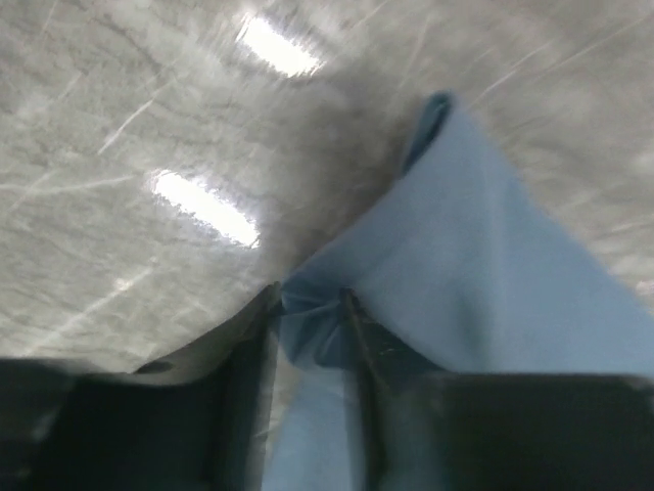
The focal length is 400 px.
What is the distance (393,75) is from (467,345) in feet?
0.411

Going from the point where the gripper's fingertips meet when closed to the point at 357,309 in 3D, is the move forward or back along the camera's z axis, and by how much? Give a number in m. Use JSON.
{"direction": "back", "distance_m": 0.031}

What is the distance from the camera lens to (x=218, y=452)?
0.215ft

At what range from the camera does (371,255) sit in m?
0.173

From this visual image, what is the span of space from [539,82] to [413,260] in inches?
3.32

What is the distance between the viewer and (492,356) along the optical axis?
192 millimetres

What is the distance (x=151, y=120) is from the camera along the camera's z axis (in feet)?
0.502

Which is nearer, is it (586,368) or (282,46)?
(282,46)

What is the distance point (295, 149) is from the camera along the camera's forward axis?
0.158 m

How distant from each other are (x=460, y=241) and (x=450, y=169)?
3.2 centimetres

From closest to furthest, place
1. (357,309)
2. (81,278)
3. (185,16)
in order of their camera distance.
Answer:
(357,309)
(185,16)
(81,278)

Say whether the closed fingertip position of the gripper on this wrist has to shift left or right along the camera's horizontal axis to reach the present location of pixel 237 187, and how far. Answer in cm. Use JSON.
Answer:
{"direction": "left", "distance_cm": 3.0}

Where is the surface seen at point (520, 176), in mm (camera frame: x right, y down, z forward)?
(80, -29, 163)

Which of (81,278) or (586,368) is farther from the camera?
(586,368)

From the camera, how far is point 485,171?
16.1 centimetres

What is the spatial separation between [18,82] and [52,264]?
73mm

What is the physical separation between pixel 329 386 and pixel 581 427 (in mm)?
173

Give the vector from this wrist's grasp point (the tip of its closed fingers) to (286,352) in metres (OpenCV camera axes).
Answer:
(-0.012, 0.031, 0.039)

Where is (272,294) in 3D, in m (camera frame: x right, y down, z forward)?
(-0.018, 0.015, 0.135)

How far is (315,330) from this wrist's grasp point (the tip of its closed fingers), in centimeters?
4.1

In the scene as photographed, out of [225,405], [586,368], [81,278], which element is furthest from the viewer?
[586,368]

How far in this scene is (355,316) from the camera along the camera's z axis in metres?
0.111

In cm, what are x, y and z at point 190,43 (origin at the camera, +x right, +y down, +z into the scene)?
(-4.9, -7.4, 14.4)

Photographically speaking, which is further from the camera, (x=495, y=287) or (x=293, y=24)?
(x=495, y=287)

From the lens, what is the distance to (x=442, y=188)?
16.3cm

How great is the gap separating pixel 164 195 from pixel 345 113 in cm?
8.0

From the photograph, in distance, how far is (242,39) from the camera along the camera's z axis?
0.144 meters
